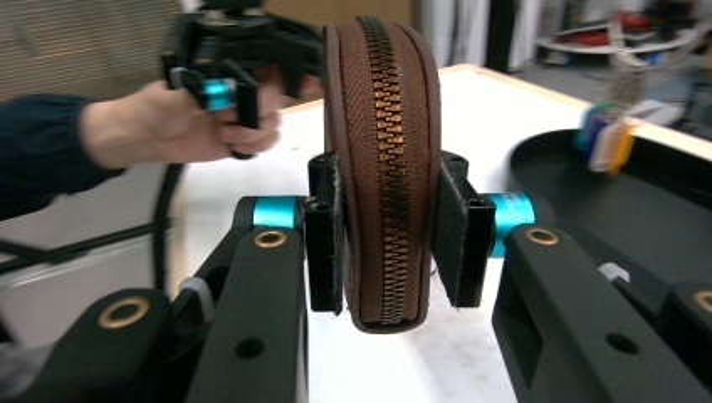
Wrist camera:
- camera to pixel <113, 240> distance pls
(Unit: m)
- 1.561m from the camera.
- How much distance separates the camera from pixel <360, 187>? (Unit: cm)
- 9.4cm, roughly.
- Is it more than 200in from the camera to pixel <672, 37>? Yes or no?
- no
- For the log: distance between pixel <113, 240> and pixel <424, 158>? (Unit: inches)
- That's roughly 71.6in.
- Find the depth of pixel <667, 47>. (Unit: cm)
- Estimated at 266.2cm.
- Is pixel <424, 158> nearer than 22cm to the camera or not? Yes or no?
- yes
